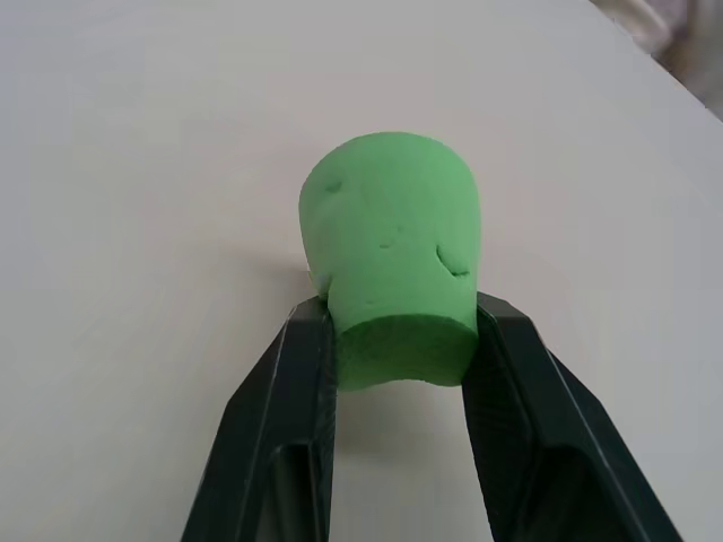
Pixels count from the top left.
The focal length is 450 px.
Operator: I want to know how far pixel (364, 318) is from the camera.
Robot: 0.073 meters
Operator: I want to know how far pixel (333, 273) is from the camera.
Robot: 0.084 meters
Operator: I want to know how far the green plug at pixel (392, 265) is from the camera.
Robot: 0.077 meters
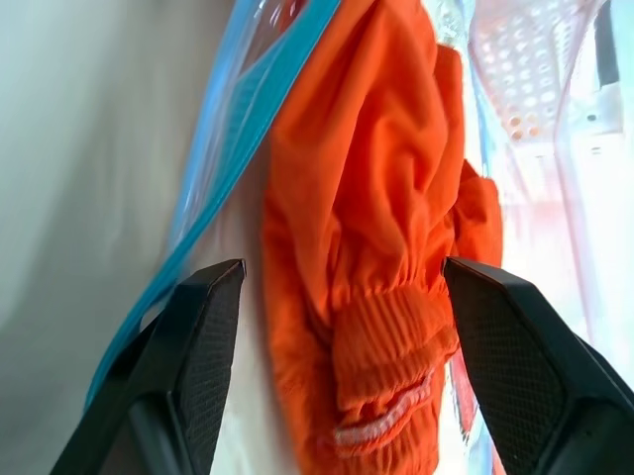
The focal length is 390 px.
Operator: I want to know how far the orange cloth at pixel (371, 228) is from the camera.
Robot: 0.114 meters
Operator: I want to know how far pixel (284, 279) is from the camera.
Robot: 0.118 meters
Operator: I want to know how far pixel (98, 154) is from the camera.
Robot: 0.093 meters
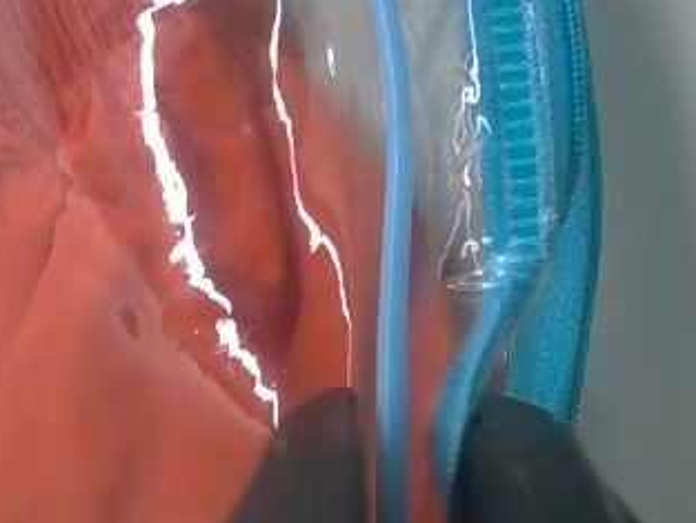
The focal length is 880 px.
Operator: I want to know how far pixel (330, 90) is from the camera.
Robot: 0.128 meters
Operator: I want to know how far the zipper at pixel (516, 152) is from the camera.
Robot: 0.110 meters
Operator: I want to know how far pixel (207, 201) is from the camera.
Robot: 0.120 meters
